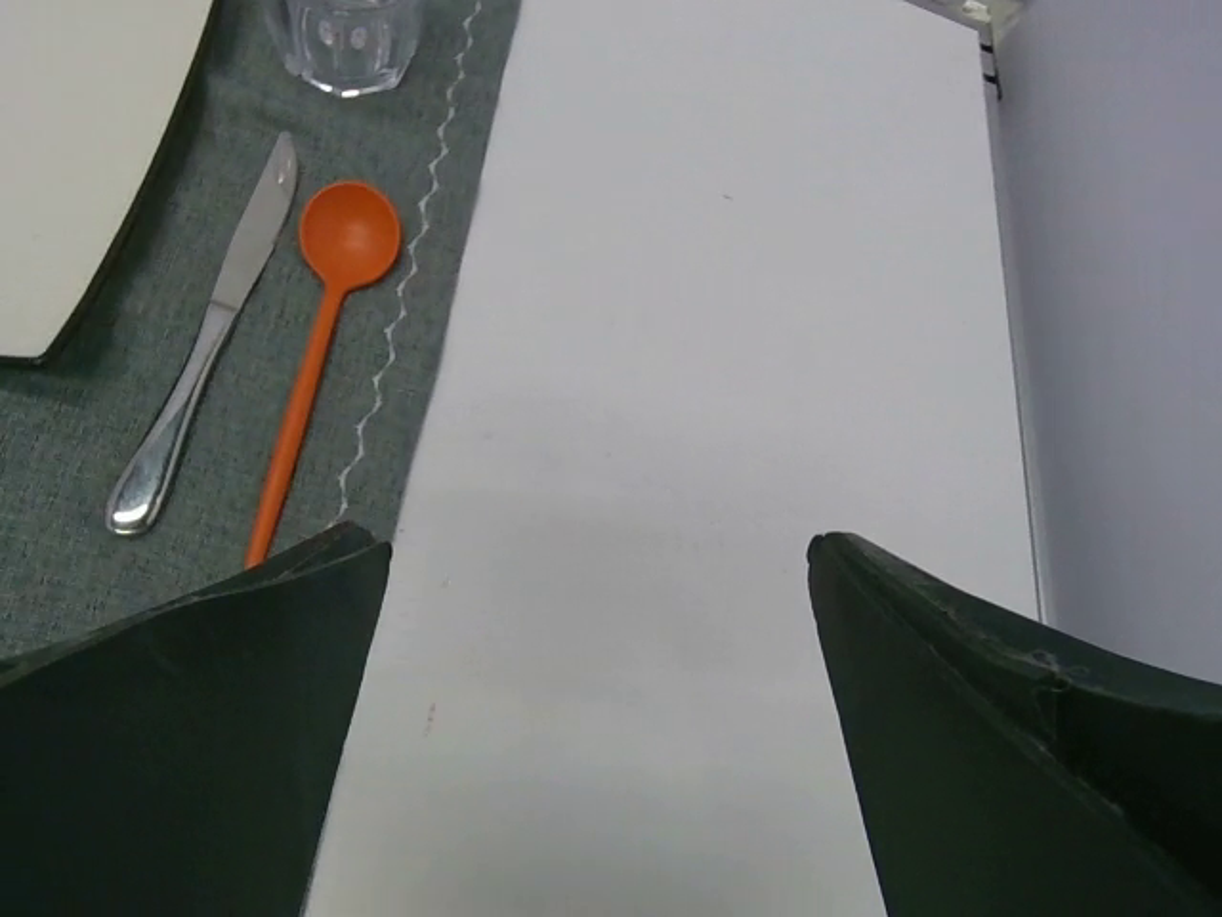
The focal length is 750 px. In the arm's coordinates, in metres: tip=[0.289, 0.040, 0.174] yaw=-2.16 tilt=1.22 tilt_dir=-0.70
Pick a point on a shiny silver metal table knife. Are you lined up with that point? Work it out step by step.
Shiny silver metal table knife: pixel (142, 488)
Going straight down, the gripper lands at: (476, 630)
Error right in the image ≈ -0.127 m
Error up in the image ≈ 0.045 m
Image right, in the arm's axes = (cos(yaw), sin(yaw)) = (cos(-2.16), sin(-2.16)) = (-0.556, -0.831)
Image up, in the arm's axes = (-sin(yaw), cos(yaw)) = (0.831, -0.556)
Move = error right × image right + error up × image up = -0.127 × (-0.556, -0.831) + 0.045 × (0.831, -0.556) = (0.108, 0.081) m
Target = tip + move = (0.289, 0.040) + (0.108, 0.081) = (0.397, 0.121) m
Distance to move = √(0.108² + 0.081²) = 0.135 m
Lined up (within 0.02 m)? 0.135 ≥ 0.02, so no
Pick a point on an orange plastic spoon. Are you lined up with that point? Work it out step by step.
Orange plastic spoon: pixel (350, 220)
Going straight down, the gripper lands at: (476, 630)
Error right in the image ≈ -0.068 m
Error up in the image ≈ 0.168 m
Image right, in the arm's axes = (cos(yaw), sin(yaw)) = (cos(-2.16), sin(-2.16)) = (-0.556, -0.831)
Image up, in the arm's axes = (-sin(yaw), cos(yaw)) = (0.831, -0.556)
Move = error right × image right + error up × image up = -0.068 × (-0.556, -0.831) + 0.168 × (0.831, -0.556) = (0.177, -0.037) m
Target = tip + move = (0.289, 0.040) + (0.177, -0.037) = (0.466, 0.003) m
Distance to move = √(0.177² + (-0.037)²) = 0.181 m
Lined up (within 0.02 m)? 0.181 ≥ 0.02, so no
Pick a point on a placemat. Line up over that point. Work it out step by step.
Placemat: pixel (73, 415)
Going straight down, the gripper lands at: (476, 630)
Error right in the image ≈ -0.154 m
Error up in the image ≈ 0.070 m
Image right, in the arm's axes = (cos(yaw), sin(yaw)) = (cos(-2.16), sin(-2.16)) = (-0.556, -0.831)
Image up, in the arm's axes = (-sin(yaw), cos(yaw)) = (0.831, -0.556)
Move = error right × image right + error up × image up = -0.154 × (-0.556, -0.831) + 0.070 × (0.831, -0.556) = (0.144, 0.089) m
Target = tip + move = (0.289, 0.040) + (0.144, 0.089) = (0.433, 0.129) m
Distance to move = √(0.144² + 0.089²) = 0.169 m
Already lined up (within 0.02 m)? 0.169 ≥ 0.02, so no
